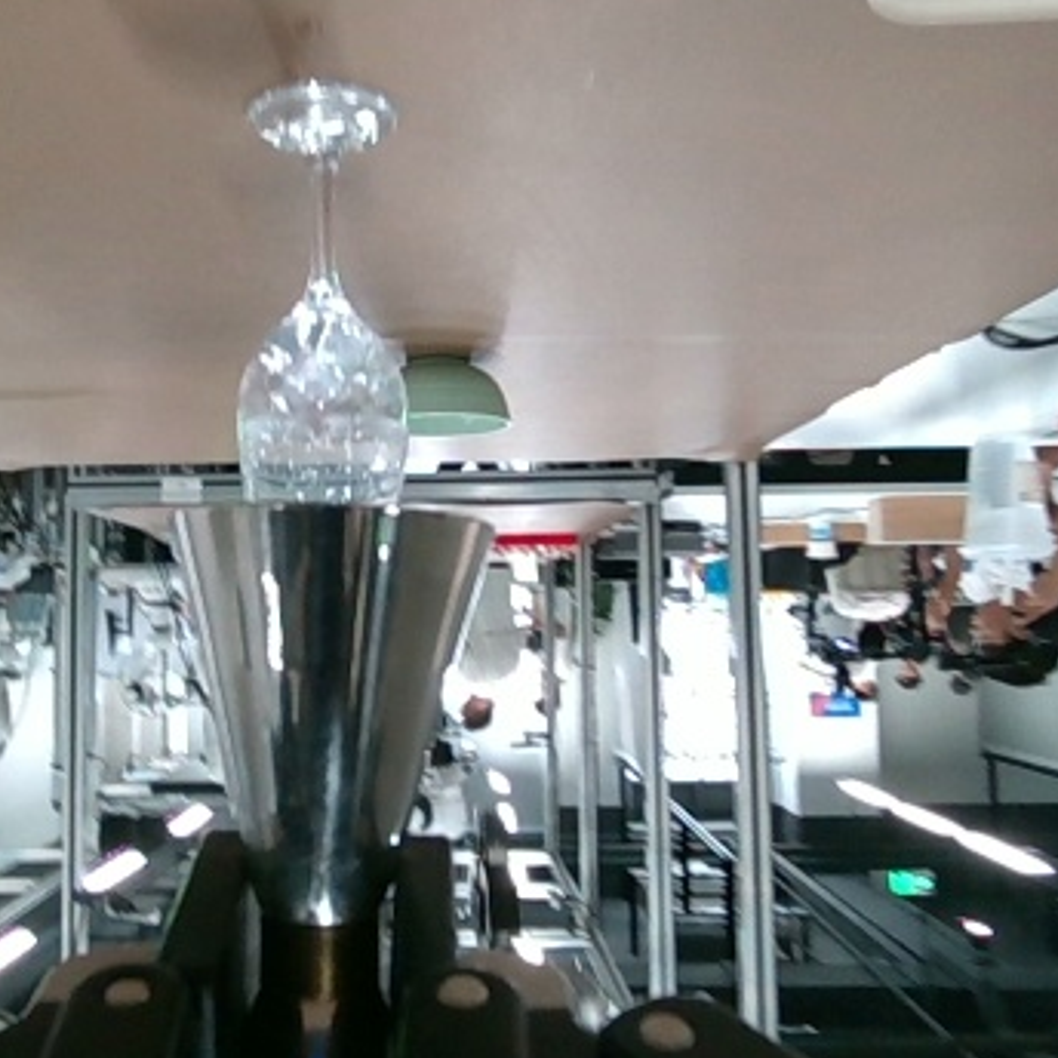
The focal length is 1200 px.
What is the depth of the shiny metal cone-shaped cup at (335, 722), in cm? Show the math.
Real span ≈ 4.9 cm
Edge pixels: (335, 505), (335, 924)
Span in the image = 924 - 505 = 419 px
Distance from the camera = focal length × real span / span in the image = 1200 × 4.9 / 419 = 14.0 cm
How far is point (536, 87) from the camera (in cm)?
52.1
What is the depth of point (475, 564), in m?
0.14
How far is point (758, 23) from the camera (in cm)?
46.6
